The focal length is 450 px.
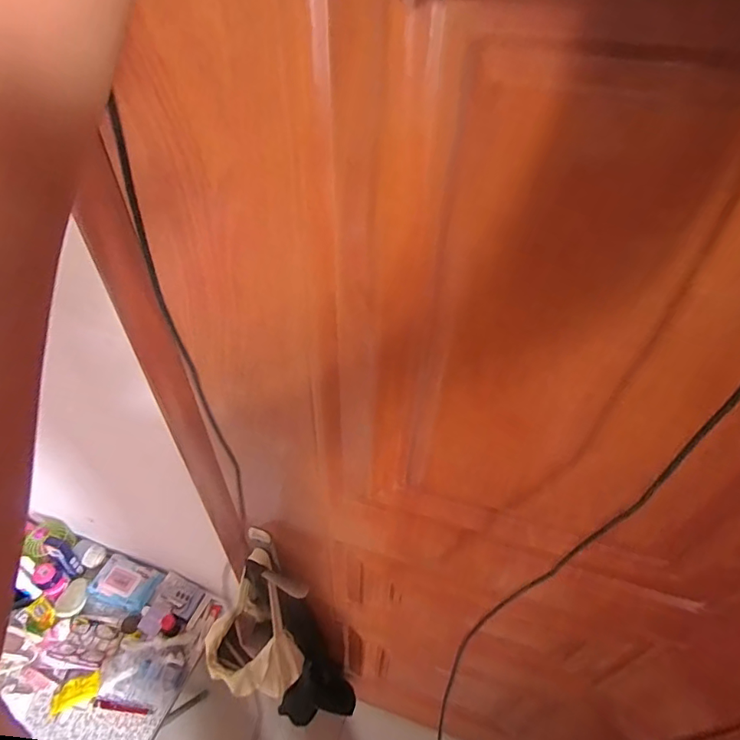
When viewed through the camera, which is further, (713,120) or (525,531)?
(525,531)

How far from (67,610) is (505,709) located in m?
1.060

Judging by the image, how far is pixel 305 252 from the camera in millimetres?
372

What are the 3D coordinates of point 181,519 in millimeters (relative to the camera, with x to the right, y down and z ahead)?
(-499, 396, 1197)

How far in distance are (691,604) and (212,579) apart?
3.399ft

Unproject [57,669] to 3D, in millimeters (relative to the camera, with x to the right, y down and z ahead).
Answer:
(-715, 685, 1035)

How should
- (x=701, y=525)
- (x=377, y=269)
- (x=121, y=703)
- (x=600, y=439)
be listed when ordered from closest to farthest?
(x=377, y=269), (x=600, y=439), (x=701, y=525), (x=121, y=703)

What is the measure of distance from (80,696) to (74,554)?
0.325 m

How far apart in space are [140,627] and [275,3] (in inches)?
49.63

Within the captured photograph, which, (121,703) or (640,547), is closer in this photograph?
(640,547)

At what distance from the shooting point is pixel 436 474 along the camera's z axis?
525mm

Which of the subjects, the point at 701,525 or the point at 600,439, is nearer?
the point at 600,439

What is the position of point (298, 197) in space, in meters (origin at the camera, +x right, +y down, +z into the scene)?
(-0.054, -0.130, 0.341)

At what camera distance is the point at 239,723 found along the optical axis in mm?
1311

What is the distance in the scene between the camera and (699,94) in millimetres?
238

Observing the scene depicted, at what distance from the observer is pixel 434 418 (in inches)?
18.36

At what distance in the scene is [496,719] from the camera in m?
1.037

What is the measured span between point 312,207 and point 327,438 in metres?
0.286

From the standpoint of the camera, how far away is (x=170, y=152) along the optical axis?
344 mm

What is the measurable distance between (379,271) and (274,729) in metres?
1.478

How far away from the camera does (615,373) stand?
35.4 cm

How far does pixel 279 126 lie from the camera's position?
30.8 centimetres

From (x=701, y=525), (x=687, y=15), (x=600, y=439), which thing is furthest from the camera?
(x=701, y=525)
